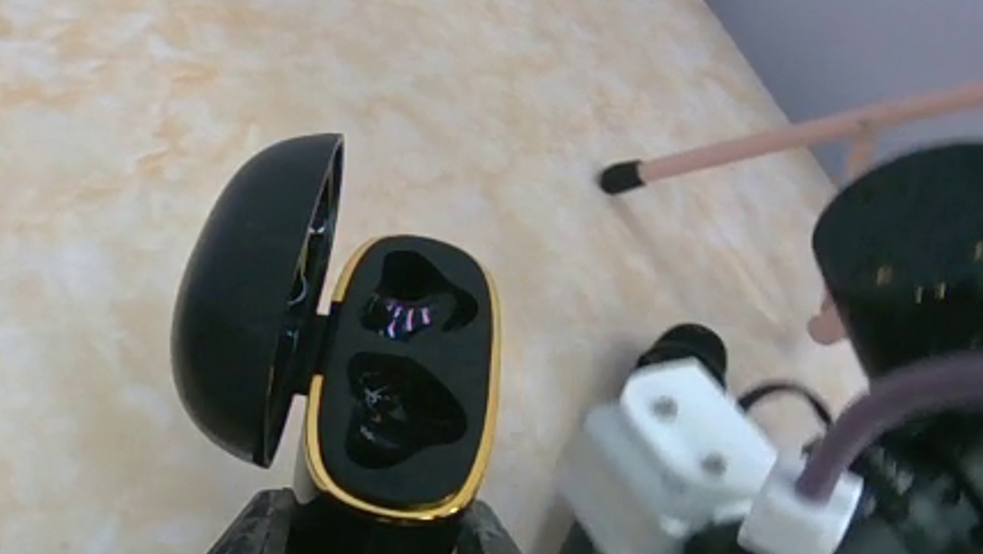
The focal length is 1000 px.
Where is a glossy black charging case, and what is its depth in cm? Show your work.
Position in the image: (384, 359)
Endpoints: (228, 186), (459, 515)
Apparent size = √((459 − 228)² + (515 − 186)²) = 402 px
Physical size ≈ 4.9 cm
Depth = focal length × physical size ÷ apparent size = 1000 × 4.9 ÷ 402 = 12.2 cm
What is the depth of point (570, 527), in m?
0.480
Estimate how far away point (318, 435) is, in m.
0.118
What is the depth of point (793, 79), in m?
0.859
